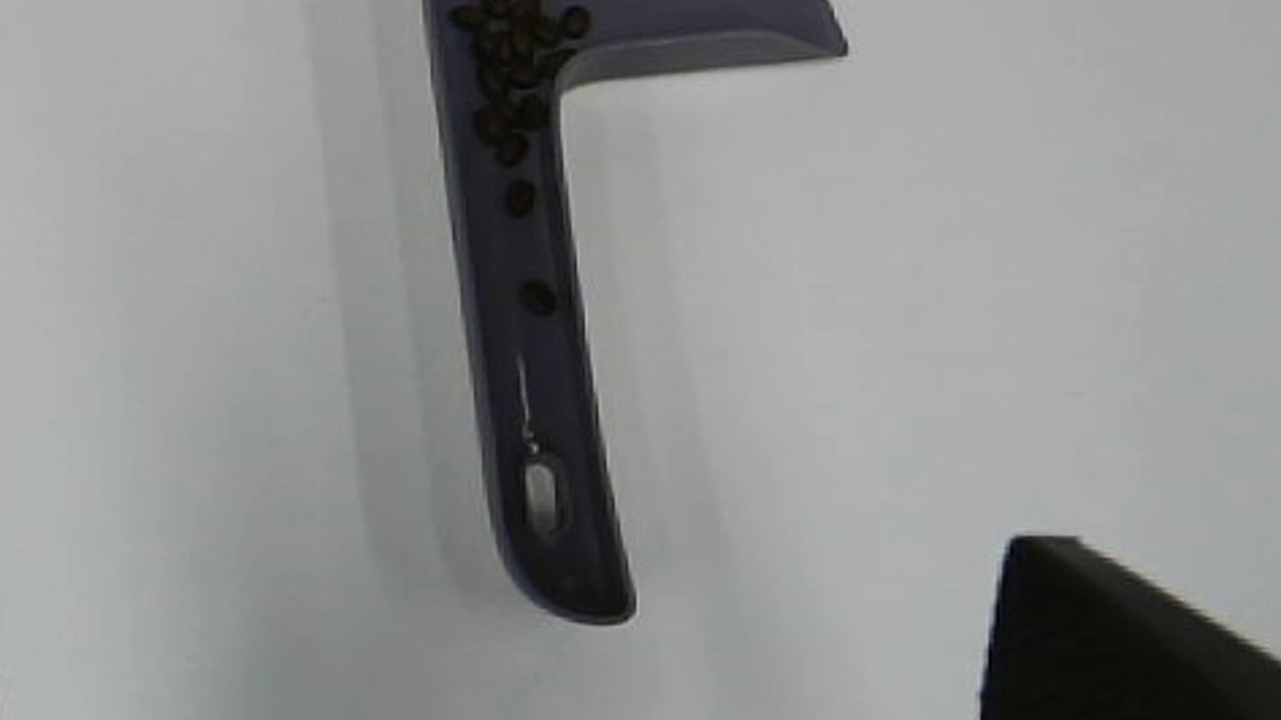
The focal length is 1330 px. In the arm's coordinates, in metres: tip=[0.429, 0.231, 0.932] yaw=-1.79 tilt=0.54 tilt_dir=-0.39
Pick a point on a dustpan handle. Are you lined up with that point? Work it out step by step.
Dustpan handle: pixel (559, 434)
Spot straight below the gripper: (374, 559)
Error right in the picture ≈ 0.048 m
Error up in the picture ≈ 0.033 m
Picture right, in the arm's axes = (cos(yaw), sin(yaw)) = (cos(-1.79), sin(-1.79)) = (-0.217, -0.976)
Picture up, in the arm's axes = (-sin(yaw), cos(yaw)) = (0.976, -0.217)
Move = error right × picture right + error up × picture up = 0.048 × (-0.217, -0.976) + 0.033 × (0.976, -0.217) = (0.022, -0.054) m
Goal = tip + move = (0.429, 0.231) + (0.022, -0.054) = (0.451, 0.177) m
Distance to move = √(0.022² + (-0.054)²) = 0.058 m
Lined up (within 0.02 m)? 0.058 ≥ 0.02, so no
